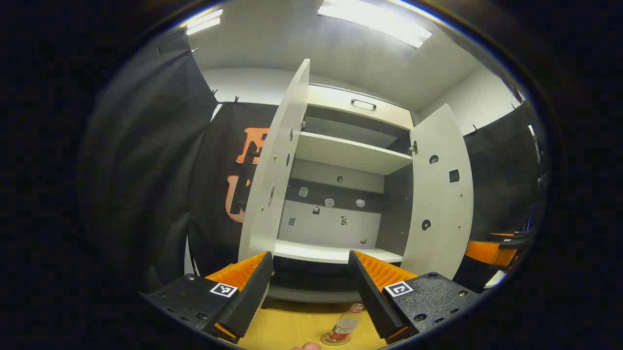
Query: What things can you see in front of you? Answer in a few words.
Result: Cabinet, bottle, dark curtains, ceiling lights, gripper fingers
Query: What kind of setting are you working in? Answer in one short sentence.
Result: I'm in an indoor space with dark fabric hung along the sides and lights on the ceiling.
Query: Which has the lower depth value, the spot at x=268, y=108 or the white cabinet at x=340, y=160?
Result: The white cabinet at x=340, y=160.
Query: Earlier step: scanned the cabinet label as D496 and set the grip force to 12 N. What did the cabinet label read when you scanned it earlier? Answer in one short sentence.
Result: The cabinet label read D496.
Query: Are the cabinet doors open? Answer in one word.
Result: Yes
